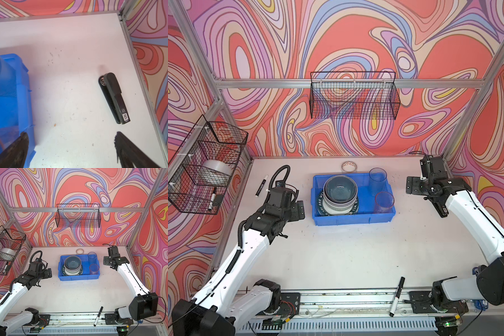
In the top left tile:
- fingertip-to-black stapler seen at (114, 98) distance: 21.6 cm
